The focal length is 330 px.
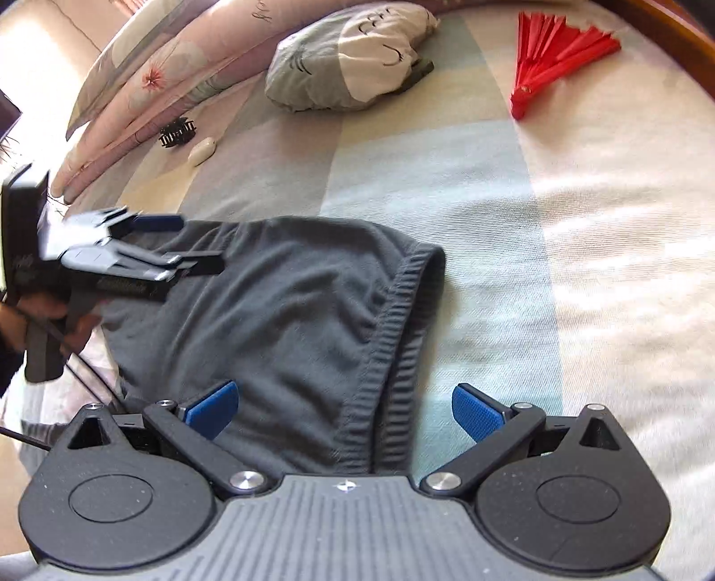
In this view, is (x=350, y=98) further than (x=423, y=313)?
Yes

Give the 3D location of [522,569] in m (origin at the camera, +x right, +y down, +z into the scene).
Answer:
(0.026, 0.039, 0.033)

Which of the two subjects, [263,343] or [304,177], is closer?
[263,343]

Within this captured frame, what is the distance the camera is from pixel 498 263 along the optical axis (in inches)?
7.53

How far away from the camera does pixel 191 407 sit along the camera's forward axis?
0.319 ft

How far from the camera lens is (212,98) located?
63.1 centimetres

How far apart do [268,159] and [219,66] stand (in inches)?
17.09

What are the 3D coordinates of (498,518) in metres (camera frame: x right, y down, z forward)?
(0.025, 0.035, 0.043)

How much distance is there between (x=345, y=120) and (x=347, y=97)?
0.030 m

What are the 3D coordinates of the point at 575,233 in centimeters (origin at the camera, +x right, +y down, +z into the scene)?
(14.7, -4.8, 17.4)

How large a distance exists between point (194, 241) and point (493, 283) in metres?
0.307

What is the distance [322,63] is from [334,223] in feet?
0.678

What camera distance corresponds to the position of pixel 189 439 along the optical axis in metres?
0.068

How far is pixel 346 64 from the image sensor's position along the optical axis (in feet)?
0.945

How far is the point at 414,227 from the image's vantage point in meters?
0.229

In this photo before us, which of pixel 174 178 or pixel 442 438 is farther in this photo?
pixel 174 178

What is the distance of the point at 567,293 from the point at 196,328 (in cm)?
28.7

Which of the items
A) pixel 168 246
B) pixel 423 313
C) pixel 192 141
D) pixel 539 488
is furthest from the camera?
pixel 192 141

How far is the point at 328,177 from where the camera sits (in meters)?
0.296

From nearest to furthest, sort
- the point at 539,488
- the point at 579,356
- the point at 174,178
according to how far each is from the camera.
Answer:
the point at 539,488 → the point at 579,356 → the point at 174,178

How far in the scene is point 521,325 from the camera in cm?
16.9

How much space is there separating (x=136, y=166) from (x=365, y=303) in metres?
0.795

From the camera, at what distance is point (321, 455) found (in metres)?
0.175
